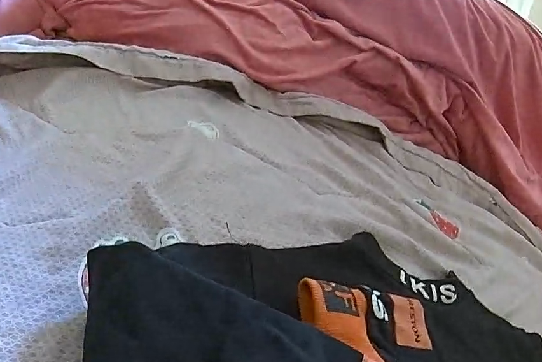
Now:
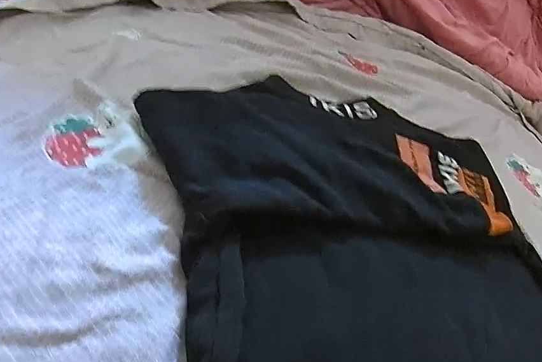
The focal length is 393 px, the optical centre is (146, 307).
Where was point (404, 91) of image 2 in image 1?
[478, 261]
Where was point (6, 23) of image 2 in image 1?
[67, 74]
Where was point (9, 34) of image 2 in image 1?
[66, 89]
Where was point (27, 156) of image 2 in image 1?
[55, 288]
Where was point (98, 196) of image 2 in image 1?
out of view
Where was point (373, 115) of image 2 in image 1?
[454, 299]
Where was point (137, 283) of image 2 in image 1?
out of view
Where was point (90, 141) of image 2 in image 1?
hidden
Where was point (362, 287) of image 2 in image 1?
out of view
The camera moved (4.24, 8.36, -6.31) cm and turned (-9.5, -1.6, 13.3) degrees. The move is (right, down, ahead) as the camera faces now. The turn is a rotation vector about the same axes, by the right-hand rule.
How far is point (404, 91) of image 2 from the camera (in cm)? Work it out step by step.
Match in image 1: (478, 261)
Lens distortion: too large to triangulate
Estimated depth ≈ 38.3 cm
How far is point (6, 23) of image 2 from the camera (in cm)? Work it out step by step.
Match in image 1: (67, 74)
Lens distortion: too large to triangulate
Estimated depth ≈ 37.8 cm
